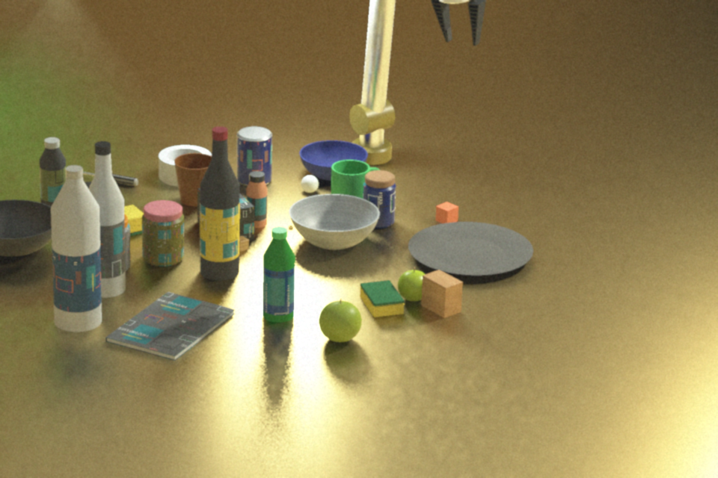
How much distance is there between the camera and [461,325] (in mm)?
4678

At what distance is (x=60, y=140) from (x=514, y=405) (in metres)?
1.482

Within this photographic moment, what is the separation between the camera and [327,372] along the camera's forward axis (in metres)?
4.495

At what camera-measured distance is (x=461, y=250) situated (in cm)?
496.7

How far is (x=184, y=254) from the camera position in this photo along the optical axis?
492.8 centimetres

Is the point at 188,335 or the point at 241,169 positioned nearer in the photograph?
the point at 188,335

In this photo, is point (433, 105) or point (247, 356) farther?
point (433, 105)

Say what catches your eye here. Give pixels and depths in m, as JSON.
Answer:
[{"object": "bottle", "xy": [219, 213], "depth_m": 4.766}, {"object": "cup", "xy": [191, 175], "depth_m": 5.098}]

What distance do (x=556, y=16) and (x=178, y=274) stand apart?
5.732 ft

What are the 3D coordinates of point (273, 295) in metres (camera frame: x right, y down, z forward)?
(-0.160, 0.105, 4.648)

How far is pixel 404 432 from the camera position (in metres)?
4.302

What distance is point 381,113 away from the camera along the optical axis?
532.2 cm

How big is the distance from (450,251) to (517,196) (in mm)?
324

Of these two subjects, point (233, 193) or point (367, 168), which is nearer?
point (233, 193)

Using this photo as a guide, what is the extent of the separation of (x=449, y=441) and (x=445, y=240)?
80.7 centimetres

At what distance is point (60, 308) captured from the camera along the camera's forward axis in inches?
181.24

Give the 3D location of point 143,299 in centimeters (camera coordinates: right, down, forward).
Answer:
(-41.0, 11.6, 474.1)

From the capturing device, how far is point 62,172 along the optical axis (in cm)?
508.7
